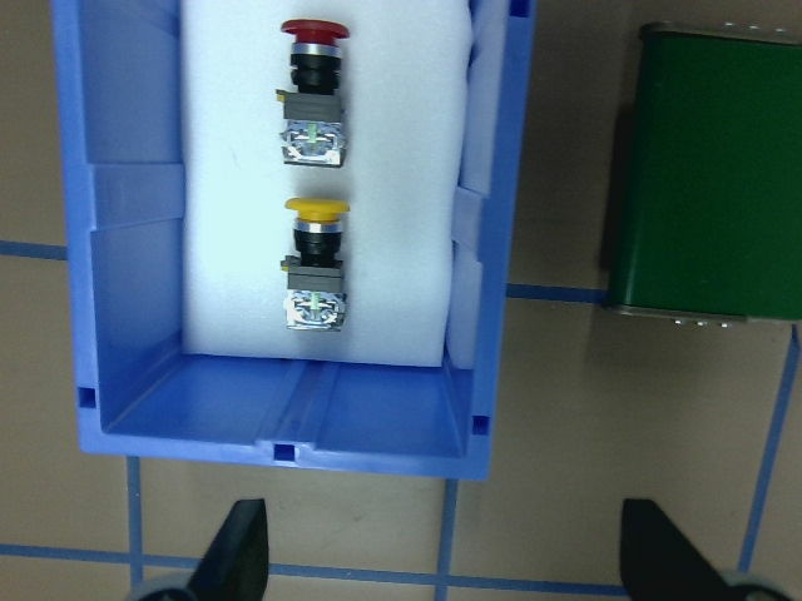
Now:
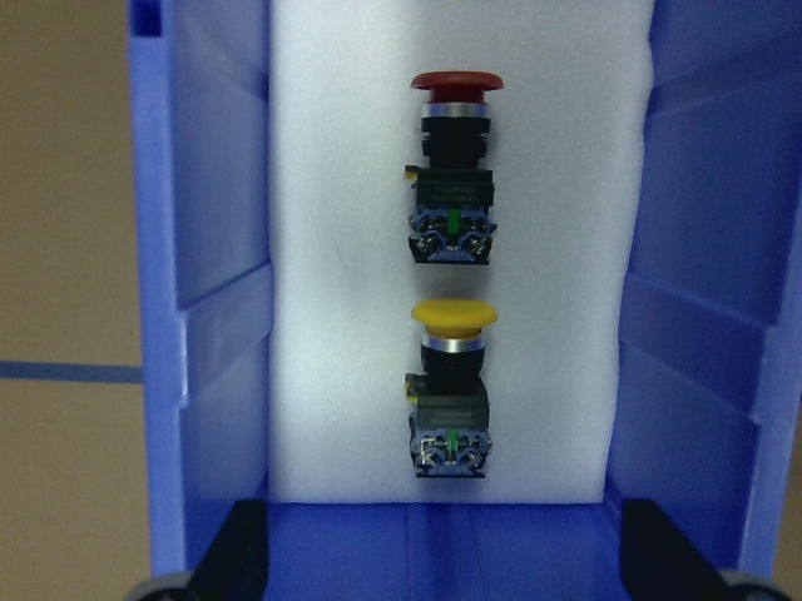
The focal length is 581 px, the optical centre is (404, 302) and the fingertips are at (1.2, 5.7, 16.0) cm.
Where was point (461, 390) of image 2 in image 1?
[323, 264]
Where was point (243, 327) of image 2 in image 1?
[152, 198]
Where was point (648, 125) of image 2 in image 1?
[469, 73]
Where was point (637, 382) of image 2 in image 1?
[465, 274]
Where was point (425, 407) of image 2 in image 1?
[293, 274]
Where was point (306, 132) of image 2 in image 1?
[208, 63]
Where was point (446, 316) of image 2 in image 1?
[310, 205]
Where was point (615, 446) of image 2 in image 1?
[451, 324]
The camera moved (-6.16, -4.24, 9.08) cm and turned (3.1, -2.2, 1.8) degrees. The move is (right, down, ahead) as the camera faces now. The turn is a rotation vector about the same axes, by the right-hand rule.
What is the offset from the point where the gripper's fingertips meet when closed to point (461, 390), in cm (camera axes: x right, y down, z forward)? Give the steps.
In image 1: (323, 264)
Lens distortion: small
Corrected for the turn = (323, 264) rotated by (-3.1, 2.2, -1.8) degrees = (345, 298)
Shift in x = 345 − 461 = -116 px
Pixels from centre = 345 − 404 = -59 px
Depth = (focal length × move right − pixels from centre × move ahead) / shift = (581 × (-6.16) − (-59) × 9.08) / (-116) = (-3578.96 − (-535.72)) / (-116) = -3043.24 / (-116) = 26.2 cm
Right of the camera = (x − centre x) × depth / focal length = (461 − 404) × 26.2 / 581 = 2.6 cm
Down from the camera = (y − centre y) × depth / focal length = (390 − 302) × 26.2 / 581 = 4.0 cm
Offset = (right, down, depth) − fingertips = (2.6, 4.0, 26.2) − (1.2, 5.7, 16.0) = (1.4, -1.7, 10.2) cm
Would the fingertips close on that exact spot? no
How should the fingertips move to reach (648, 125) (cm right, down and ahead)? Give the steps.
In image 1: (469, 73)
Lens distortion: small
Corrected for the turn = (469, 73) rotated by (-3.1, 2.2, -1.8) degrees = (484, 105)
Shift in x = 484 − 648 = -164 px
Pixels from centre = 484 − 404 = 80 px
Depth = (focal length × move right − pixels from centre × move ahead) / shift = (581 × (-6.16) − 80 × 9.08) / (-164) = (-3578.96 − 726.4) / (-164) = -4305.36 / (-164) = 26.3 cm
Right of the camera = (x − centre x) × depth / focal length = (648 − 404) × 26.3 / 581 = 11.0 cm
Down from the camera = (y − centre y) × depth / focal length = (125 − 302) × 26.3 / 581 = -8.0 cm
Offset = (right, down, depth) − fingertips = (11.0, -8.0, 26.3) − (1.2, 5.7, 16.0) = (9.8, -13.7, 10.3) cm
Would the fingertips close on that exact spot? no
